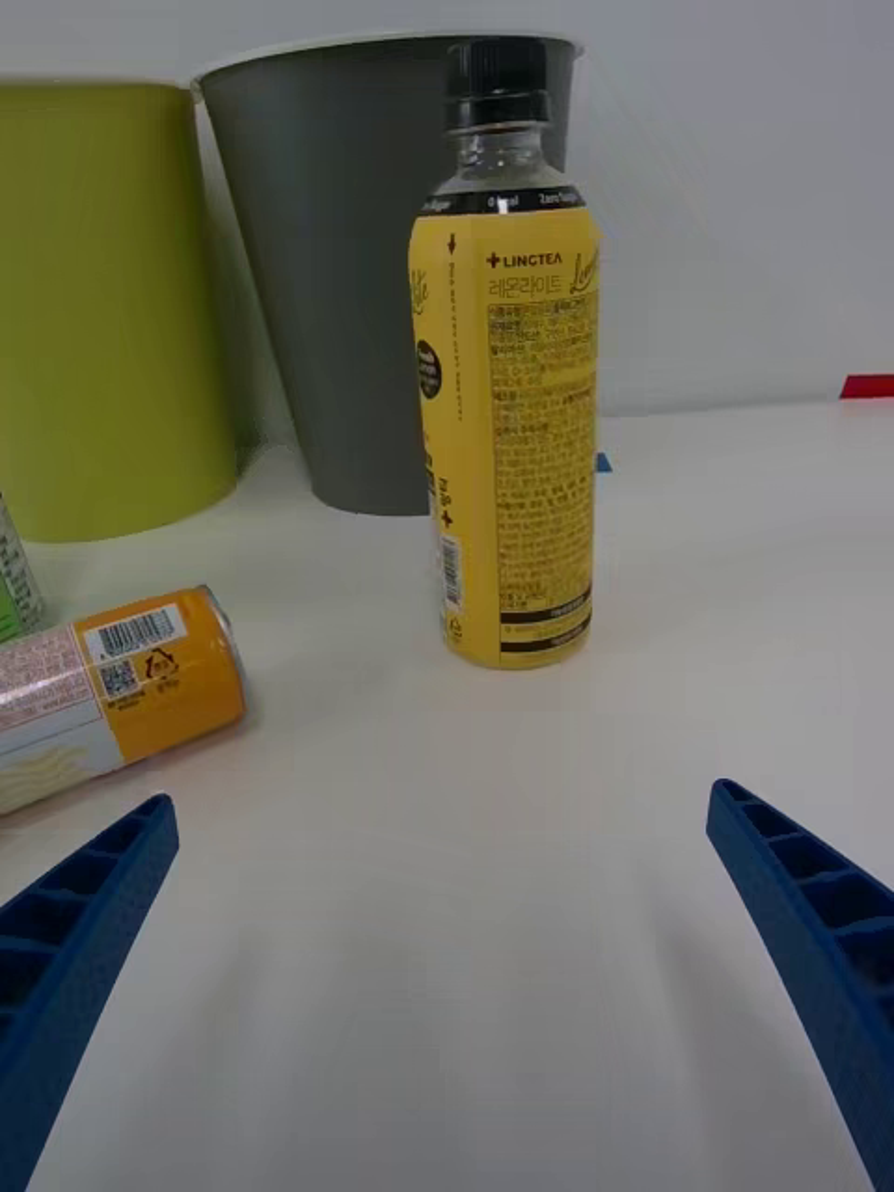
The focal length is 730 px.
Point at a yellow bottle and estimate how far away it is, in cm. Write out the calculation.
Location: (503, 392)
Opposite edges: (503, 38), (503, 667)
Apparent size = 667 - 38 = 629 px
Real size ~ 20.2 cm
Depth = focal length * real size / apparent size = 730 * 20.2 / 629 = 23.4 cm
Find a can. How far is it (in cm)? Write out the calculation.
Location: (112, 693)
Opposite edges: (78, 622), (130, 764)
Apparent size = sqrt((130 - 78)**2 + (764 - 622)**2) = 151 px
Real size ~ 5.1 cm
Depth = focal length * real size / apparent size = 730 * 5.1 / 151 = 24.7 cm
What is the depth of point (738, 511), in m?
0.408
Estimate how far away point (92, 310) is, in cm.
37.6
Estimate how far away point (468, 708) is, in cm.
27.3
